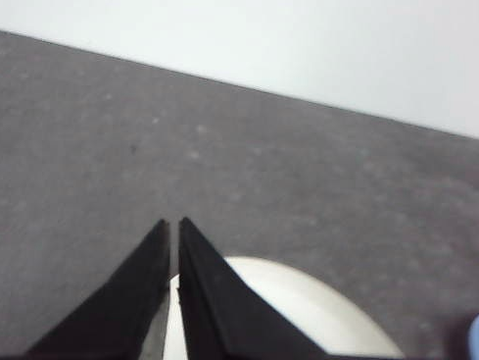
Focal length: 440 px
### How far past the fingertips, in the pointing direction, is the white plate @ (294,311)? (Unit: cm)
Still 18.2 centimeters.

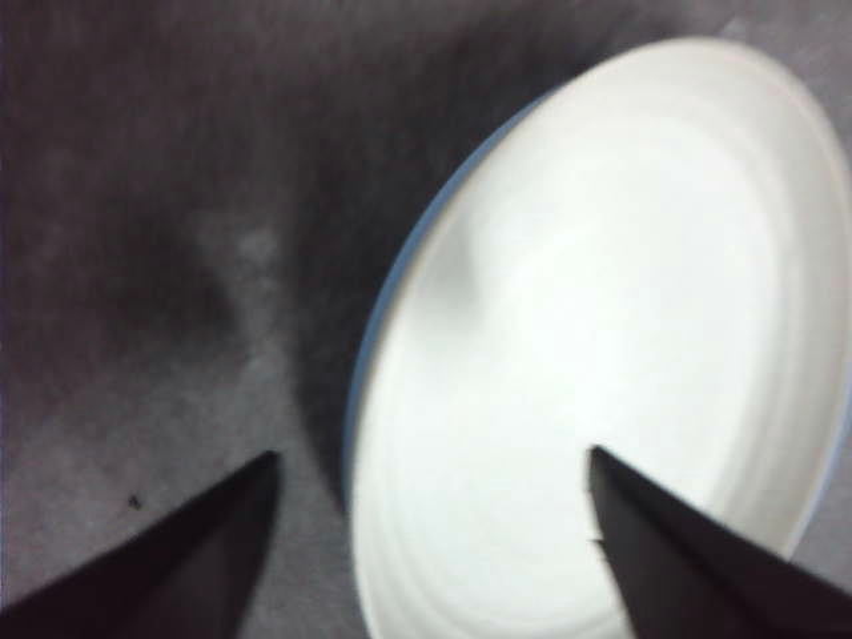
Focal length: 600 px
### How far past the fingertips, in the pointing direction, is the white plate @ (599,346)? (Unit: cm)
Still 6.0 centimeters.

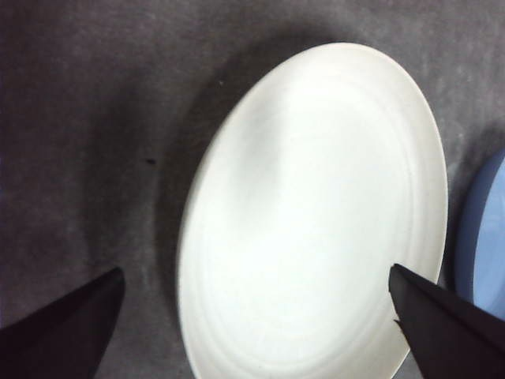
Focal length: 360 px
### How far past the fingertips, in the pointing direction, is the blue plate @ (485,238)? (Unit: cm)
Still 20.4 centimeters.

